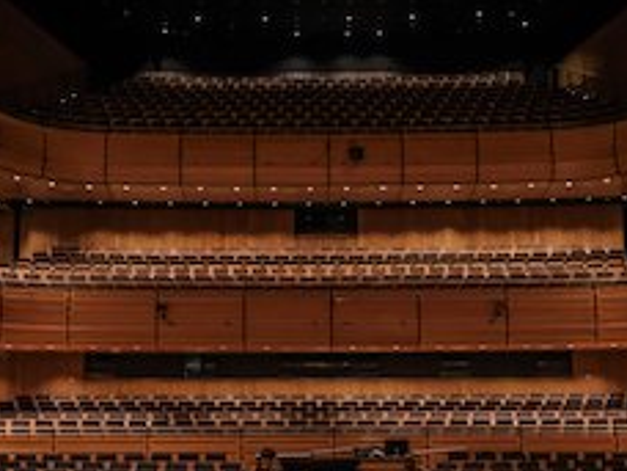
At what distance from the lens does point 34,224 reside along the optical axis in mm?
21383

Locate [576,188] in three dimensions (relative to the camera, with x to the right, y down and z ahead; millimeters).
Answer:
(5736, -976, 20351)

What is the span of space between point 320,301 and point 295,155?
3275mm

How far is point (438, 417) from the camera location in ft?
58.0

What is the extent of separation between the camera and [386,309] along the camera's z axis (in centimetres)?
1945

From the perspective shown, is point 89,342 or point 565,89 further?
point 565,89

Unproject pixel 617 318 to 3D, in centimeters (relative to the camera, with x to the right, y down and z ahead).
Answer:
(609, 167, 1837)

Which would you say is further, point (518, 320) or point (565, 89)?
point (565, 89)

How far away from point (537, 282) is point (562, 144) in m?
3.14

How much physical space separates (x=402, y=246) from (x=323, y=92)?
4535 millimetres

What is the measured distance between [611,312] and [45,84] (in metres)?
13.9

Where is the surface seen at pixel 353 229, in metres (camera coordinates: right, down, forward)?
(0.93, -0.08, 21.47)

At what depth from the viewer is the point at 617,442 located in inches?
656

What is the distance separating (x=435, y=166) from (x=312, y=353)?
4853 millimetres

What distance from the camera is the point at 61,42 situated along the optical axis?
23821mm

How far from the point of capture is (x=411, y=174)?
20272 mm

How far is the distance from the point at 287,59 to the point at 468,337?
10.7 m

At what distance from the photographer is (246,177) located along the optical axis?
67.0 feet

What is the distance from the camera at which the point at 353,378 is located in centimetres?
1988

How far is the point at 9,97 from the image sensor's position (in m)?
20.2

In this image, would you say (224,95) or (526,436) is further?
(224,95)
